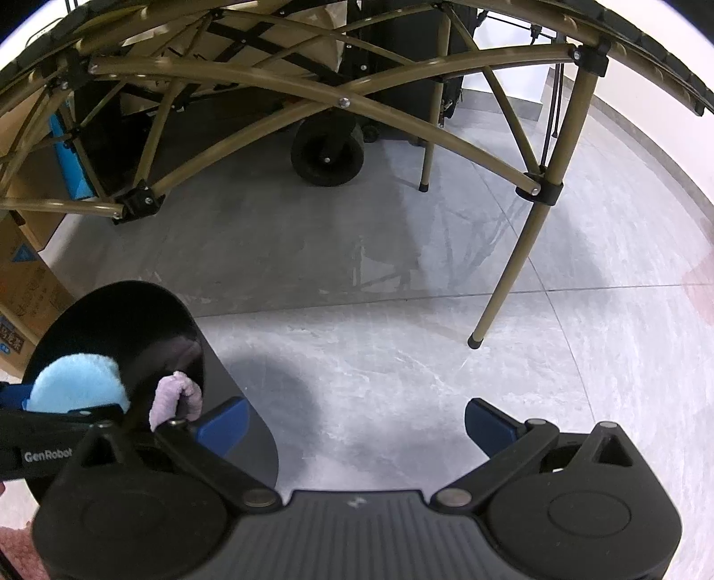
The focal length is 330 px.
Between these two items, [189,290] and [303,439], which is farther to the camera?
[189,290]

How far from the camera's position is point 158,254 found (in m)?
0.64

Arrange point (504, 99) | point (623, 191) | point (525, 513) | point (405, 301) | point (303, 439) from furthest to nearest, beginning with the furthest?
point (623, 191)
point (405, 301)
point (303, 439)
point (504, 99)
point (525, 513)

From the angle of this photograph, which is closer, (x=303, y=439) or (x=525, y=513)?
(x=525, y=513)

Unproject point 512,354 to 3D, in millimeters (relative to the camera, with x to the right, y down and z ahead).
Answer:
(264, 56, 527)

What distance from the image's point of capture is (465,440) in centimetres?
44.9

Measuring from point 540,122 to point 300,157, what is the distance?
120.8 centimetres

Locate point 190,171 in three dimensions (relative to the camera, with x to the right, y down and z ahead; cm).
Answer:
(-14.7, -13.1, 24.1)

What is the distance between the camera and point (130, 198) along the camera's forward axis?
0.24 m

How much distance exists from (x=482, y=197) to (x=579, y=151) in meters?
0.77

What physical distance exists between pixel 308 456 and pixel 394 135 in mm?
919

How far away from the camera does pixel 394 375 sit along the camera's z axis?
505 millimetres

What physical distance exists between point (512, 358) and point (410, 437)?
226 millimetres

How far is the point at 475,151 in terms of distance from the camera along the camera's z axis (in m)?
0.24

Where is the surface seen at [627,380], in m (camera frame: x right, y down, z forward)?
(0.535, 0.117, 0.494)

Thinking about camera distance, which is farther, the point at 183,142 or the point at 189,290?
the point at 183,142

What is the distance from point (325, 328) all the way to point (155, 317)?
0.30 m

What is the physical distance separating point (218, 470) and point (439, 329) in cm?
51.6

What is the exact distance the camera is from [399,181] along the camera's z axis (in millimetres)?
778

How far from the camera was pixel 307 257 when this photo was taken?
2.072 feet

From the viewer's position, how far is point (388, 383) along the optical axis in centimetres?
49.7

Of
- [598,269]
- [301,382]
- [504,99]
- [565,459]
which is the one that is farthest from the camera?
[598,269]

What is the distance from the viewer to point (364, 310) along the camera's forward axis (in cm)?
56.9
